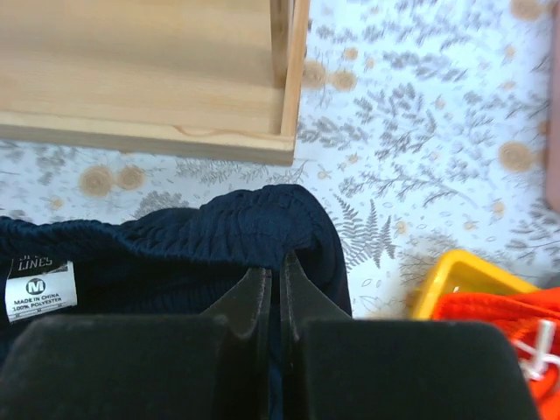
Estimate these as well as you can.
Point (142, 283) — depth?
approx. 181mm
Point (227, 126) — depth?
approx. 409mm
Point (236, 94) — depth?
approx. 415mm
Point (334, 198) — depth?
approx. 399mm
